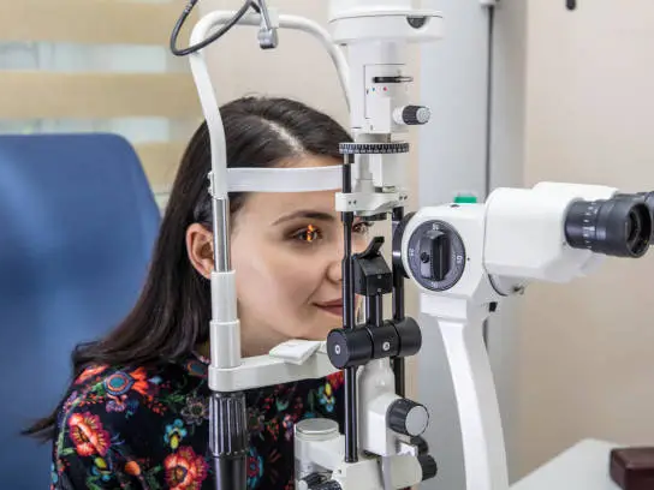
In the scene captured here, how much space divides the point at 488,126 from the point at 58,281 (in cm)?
91

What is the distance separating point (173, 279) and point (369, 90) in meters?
0.56

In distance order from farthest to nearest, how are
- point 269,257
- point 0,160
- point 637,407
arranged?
point 637,407, point 0,160, point 269,257

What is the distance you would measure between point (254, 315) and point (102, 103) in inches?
38.0

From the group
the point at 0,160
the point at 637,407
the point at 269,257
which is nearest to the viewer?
the point at 269,257

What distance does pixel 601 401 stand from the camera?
1831 mm

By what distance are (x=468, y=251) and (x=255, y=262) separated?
1.47 feet

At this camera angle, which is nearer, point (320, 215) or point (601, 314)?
point (320, 215)

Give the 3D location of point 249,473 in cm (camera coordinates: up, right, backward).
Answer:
(-33, -11, -118)

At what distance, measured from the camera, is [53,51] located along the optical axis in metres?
1.85

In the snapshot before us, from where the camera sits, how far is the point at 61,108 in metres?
1.84

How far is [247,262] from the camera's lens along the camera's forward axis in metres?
1.14

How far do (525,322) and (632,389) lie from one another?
0.90 ft

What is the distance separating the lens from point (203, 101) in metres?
0.89

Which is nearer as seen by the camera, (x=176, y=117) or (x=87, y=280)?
(x=87, y=280)

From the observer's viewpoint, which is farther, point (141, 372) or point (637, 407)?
point (637, 407)

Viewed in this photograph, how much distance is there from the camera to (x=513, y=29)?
5.70ft

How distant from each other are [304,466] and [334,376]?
18.1 inches

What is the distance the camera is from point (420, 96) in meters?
1.63

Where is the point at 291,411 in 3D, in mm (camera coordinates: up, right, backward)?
(-251, -53, -1254)

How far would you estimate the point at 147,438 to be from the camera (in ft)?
3.80

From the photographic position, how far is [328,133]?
1217 mm

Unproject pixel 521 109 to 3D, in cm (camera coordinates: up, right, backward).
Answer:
(29, 42, -179)
